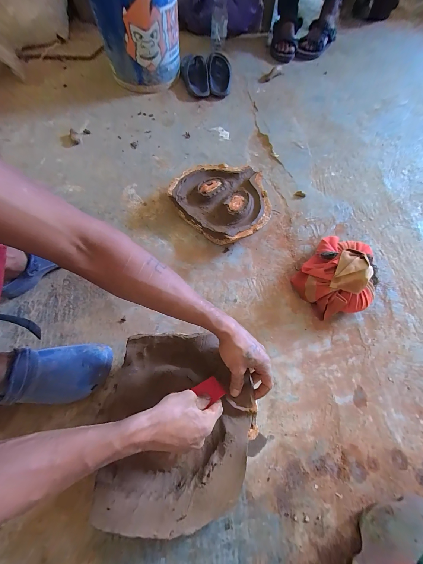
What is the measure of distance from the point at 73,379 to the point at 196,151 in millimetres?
723

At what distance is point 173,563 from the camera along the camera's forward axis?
0.36m

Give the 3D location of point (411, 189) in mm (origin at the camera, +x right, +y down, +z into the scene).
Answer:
(645, -300, 690)

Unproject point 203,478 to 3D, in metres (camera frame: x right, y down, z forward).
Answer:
(-0.014, 0.324, 0.353)

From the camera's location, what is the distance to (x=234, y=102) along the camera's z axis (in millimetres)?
820

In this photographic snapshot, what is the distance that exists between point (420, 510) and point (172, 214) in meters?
0.75

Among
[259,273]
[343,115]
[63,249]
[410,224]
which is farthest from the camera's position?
[343,115]

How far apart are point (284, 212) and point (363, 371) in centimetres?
46.6

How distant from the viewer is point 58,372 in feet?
1.33

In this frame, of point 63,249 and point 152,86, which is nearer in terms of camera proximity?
point 63,249

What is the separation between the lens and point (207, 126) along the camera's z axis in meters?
0.76

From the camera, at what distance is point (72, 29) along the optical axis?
1014 mm

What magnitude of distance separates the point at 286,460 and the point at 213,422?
0.699 feet

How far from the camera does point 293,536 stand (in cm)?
37.8

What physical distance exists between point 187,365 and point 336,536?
0.40 meters

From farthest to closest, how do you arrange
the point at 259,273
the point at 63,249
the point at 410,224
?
1. the point at 410,224
2. the point at 259,273
3. the point at 63,249

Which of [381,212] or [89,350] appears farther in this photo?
[381,212]

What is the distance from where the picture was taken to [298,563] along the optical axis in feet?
1.20

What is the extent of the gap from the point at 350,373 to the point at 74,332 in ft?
2.08

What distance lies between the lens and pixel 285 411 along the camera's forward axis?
1.479 feet

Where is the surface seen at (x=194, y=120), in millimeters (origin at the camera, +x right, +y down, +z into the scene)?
(-61, -582, 773)

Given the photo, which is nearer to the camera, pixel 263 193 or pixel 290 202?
pixel 263 193

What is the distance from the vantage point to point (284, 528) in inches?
15.02
